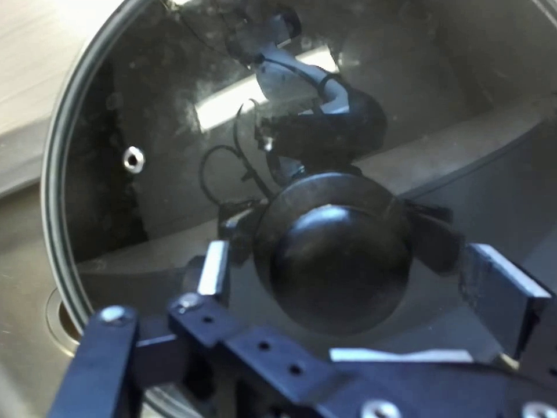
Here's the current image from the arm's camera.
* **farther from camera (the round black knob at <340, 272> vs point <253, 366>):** The round black knob at <340, 272>
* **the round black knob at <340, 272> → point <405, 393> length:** 65 mm
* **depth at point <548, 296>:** 125 mm
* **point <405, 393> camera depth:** 87 mm
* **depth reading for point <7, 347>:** 524 mm
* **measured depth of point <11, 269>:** 497 mm
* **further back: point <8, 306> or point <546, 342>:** Point <8, 306>
